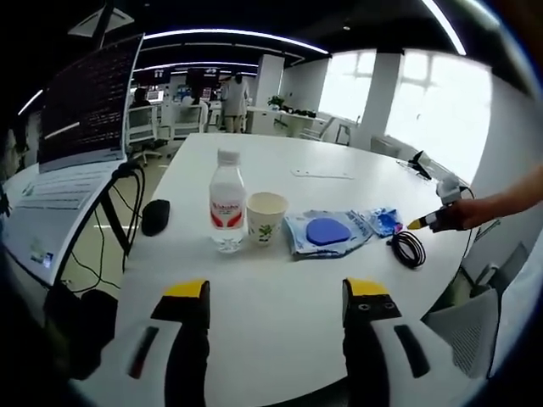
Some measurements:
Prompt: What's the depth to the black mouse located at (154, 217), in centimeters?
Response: 29.8 centimeters

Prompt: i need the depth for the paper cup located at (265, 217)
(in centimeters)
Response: 28.2 centimeters

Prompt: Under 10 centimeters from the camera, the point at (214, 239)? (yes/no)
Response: no

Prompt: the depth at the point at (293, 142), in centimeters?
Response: 104.9 centimeters

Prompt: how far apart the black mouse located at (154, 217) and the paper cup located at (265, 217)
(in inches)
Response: 8.9 inches

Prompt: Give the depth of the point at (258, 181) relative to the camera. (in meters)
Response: 0.546 meters

